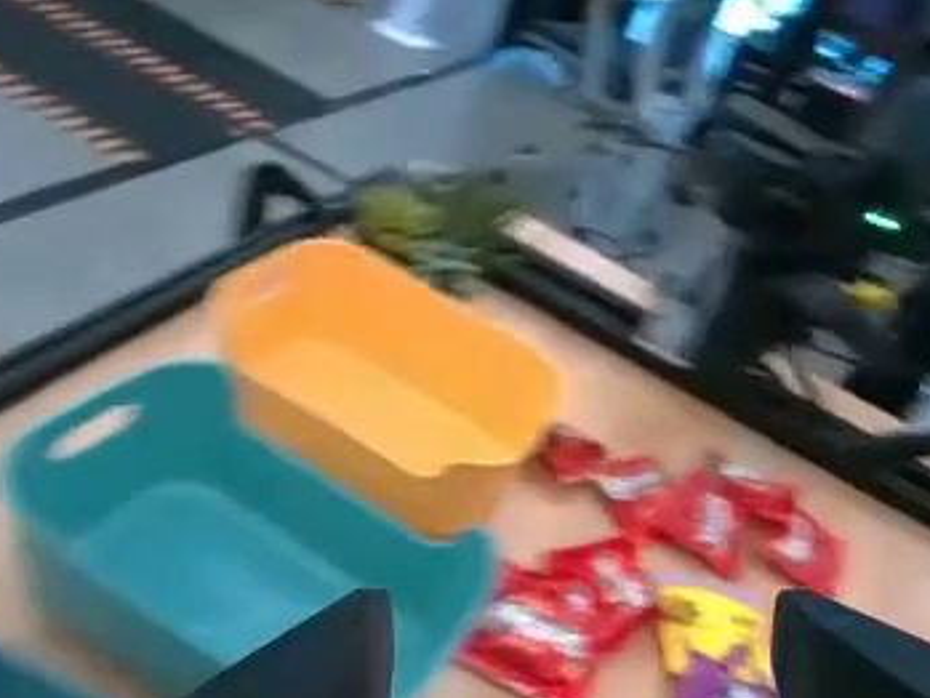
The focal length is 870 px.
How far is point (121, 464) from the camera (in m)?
0.44
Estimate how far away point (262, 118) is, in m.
2.79
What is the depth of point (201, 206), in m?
2.30
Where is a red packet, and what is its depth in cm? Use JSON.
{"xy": [606, 563], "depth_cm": 54.5}
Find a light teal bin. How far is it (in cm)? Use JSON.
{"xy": [198, 539], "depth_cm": 45.7}
